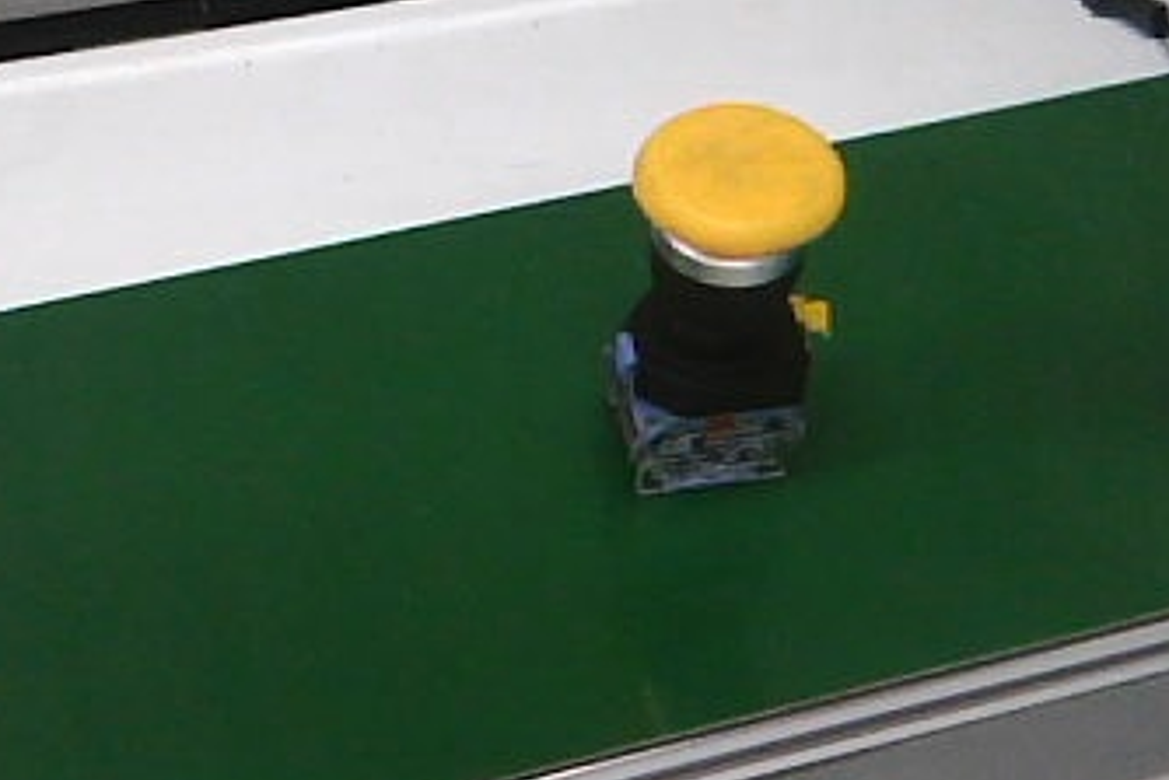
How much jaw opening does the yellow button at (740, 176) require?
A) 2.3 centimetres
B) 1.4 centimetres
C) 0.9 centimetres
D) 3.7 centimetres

D)

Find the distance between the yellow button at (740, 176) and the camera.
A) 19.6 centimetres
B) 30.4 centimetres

B)

